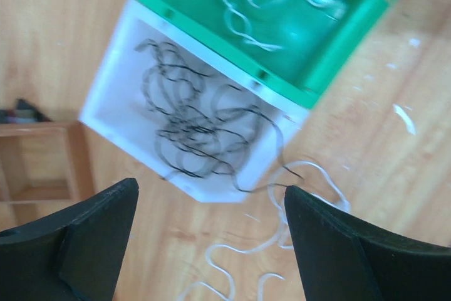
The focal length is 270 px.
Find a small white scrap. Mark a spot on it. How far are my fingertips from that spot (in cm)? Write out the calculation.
Where the fingertips would meet: at (210, 187), depth: about 14.9 cm
Small white scrap: at (410, 125), depth: about 27.0 cm
Forward = object depth - fingertip depth = 27.0 - 14.9 = 12.1 cm
Right of the fingertips: about 20.1 cm
Down from the fingertips: about -4.6 cm
Distance = sqrt(forward^2 + right^2 + down^2) = sqrt(12.1^2 + 20.1^2 + (-4.6)^2) = 23.9 cm
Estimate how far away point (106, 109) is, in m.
0.26
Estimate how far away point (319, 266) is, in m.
0.10
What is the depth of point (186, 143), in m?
0.31
